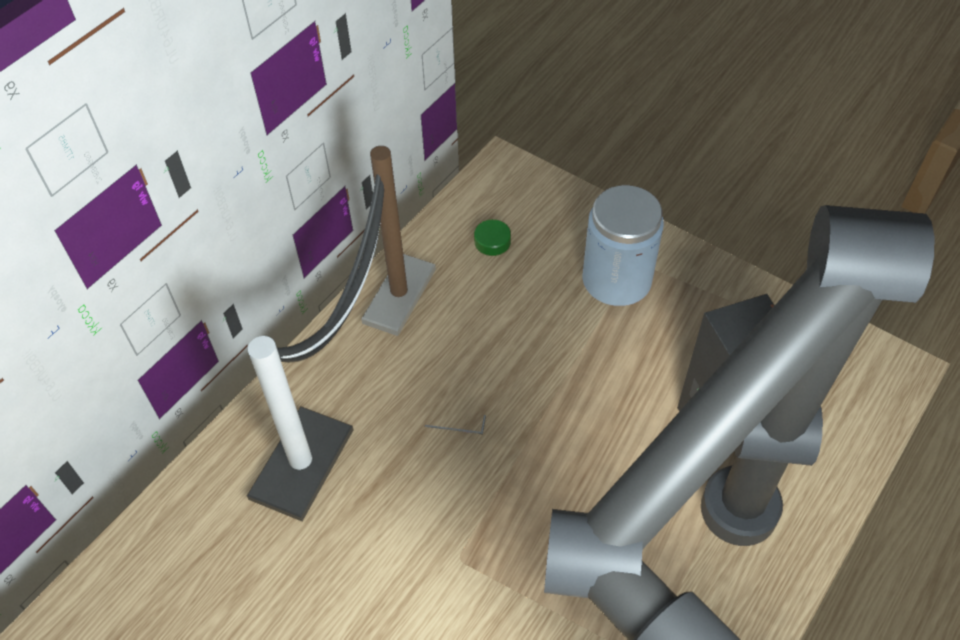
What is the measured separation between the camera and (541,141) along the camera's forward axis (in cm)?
236.6

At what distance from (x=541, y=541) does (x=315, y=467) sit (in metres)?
0.269

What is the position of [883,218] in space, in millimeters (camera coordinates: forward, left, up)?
(703, -281, 71)

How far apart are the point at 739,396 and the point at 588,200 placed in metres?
0.705

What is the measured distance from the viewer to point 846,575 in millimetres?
1751

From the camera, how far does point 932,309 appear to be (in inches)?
81.58

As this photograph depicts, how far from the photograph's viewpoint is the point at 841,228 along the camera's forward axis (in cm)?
69.9

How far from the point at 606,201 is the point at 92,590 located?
2.381 ft

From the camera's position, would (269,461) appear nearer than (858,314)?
No

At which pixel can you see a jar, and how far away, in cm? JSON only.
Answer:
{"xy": [622, 245], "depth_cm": 119.3}

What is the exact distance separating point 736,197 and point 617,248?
115.4 cm

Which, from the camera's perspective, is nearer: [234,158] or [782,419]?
[782,419]

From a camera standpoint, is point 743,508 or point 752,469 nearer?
point 752,469

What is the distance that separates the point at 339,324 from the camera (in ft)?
3.697

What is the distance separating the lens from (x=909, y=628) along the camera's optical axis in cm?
169.6

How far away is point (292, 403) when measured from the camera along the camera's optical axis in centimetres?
105.0

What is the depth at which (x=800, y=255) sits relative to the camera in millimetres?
2159

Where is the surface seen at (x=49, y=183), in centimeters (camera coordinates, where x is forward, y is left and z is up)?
(92.6, 39.5, 12.5)
